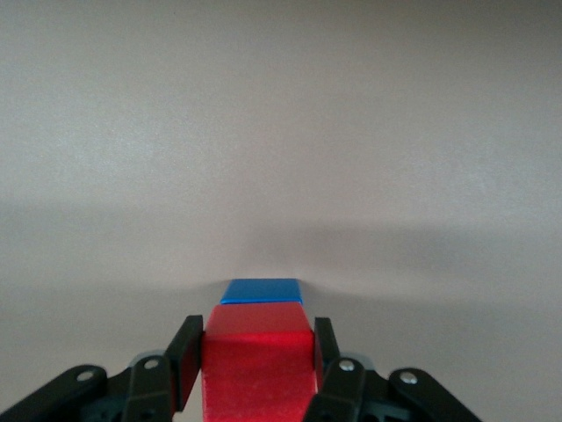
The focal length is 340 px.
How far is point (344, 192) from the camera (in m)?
0.24
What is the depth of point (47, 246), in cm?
23.7
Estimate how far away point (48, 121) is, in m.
0.23
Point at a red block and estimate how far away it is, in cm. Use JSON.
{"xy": [260, 366], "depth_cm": 14.3}
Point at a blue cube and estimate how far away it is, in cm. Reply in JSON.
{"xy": [261, 292], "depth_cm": 21.2}
